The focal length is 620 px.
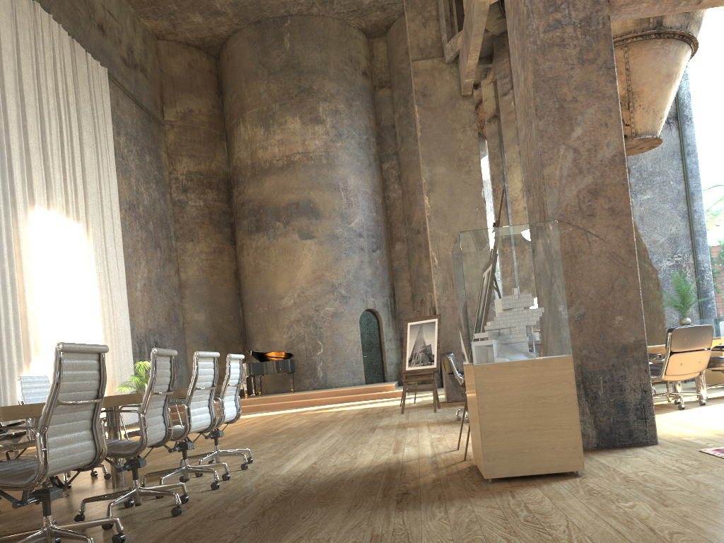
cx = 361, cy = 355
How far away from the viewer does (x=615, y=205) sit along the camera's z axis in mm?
4610

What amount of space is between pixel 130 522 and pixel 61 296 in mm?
9674

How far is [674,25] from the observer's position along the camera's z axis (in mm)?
8367

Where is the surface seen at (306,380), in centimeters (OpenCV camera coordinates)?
(-164, 75, 1836)

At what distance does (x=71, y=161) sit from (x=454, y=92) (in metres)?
7.97

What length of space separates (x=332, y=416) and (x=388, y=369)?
8.12 metres

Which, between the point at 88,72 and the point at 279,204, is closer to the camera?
the point at 88,72

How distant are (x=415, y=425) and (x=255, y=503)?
424 centimetres

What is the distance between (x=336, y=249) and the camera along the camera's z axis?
18.5m

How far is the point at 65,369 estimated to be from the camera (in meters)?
2.84

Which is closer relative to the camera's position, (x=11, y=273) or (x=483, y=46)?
(x=11, y=273)

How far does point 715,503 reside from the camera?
281 cm

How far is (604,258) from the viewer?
461 cm

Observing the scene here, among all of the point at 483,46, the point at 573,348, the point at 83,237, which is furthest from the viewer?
the point at 83,237

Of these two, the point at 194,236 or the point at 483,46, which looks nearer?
the point at 483,46

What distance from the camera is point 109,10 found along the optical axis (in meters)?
16.0

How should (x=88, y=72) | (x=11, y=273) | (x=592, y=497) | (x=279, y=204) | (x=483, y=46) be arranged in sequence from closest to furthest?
(x=592, y=497)
(x=11, y=273)
(x=483, y=46)
(x=88, y=72)
(x=279, y=204)

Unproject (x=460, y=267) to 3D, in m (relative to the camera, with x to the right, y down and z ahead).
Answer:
(3.94, -3.51, 24.84)

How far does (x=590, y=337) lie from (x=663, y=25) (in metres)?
6.15

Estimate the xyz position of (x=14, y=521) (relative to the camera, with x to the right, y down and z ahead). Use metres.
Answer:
(-2.30, 1.10, 4.11)

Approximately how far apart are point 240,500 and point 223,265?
658 inches

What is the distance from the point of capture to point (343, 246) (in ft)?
61.1

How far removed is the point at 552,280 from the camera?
54580 mm
